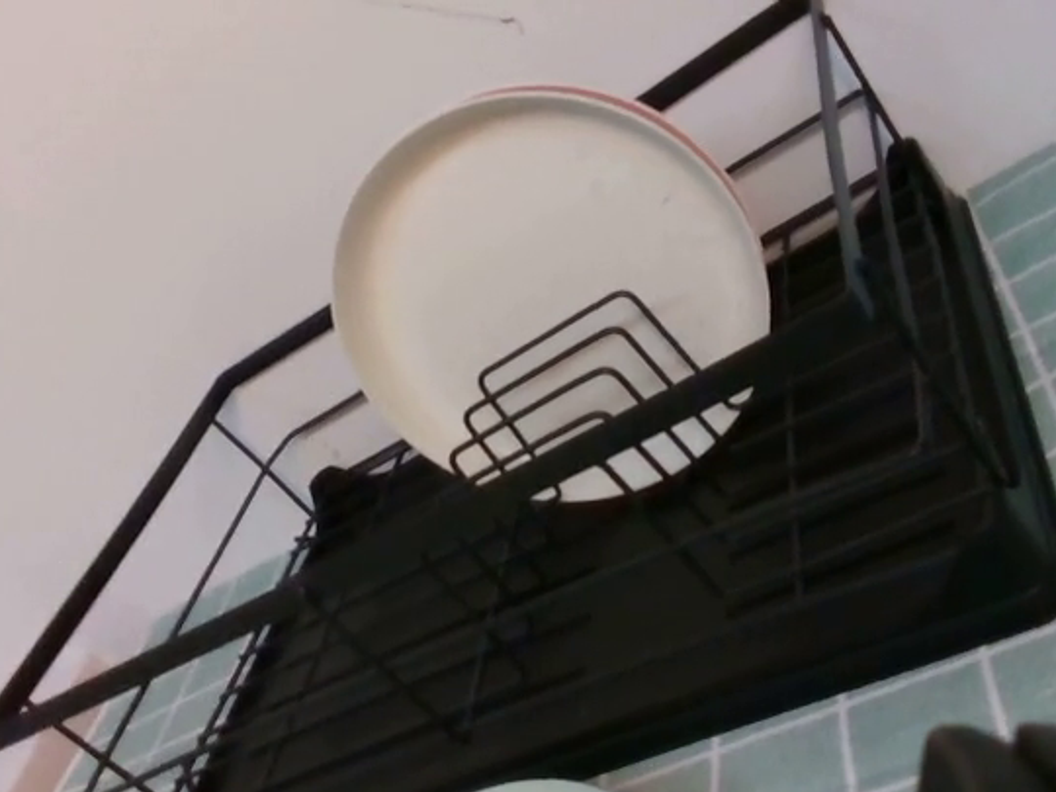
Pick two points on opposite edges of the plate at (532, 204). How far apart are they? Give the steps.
Actual span: about 18.8 cm
Edges: (350, 355), (716, 168)
Span in pixels = sqrt((716 - 350)^2 + (355 - 168)^2) = 411 px
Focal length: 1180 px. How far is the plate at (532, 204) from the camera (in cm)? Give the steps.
Depth = focal length * actual span / span in pixels = 1180 * 18.8 / 411 = 54.0 cm
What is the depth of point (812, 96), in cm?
53.4
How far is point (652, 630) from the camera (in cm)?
44.6
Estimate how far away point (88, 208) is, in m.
0.656
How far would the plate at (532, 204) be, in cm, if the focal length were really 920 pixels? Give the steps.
Depth = focal length * actual span / span in pixels = 920 * 18.8 / 411 = 42.1 cm
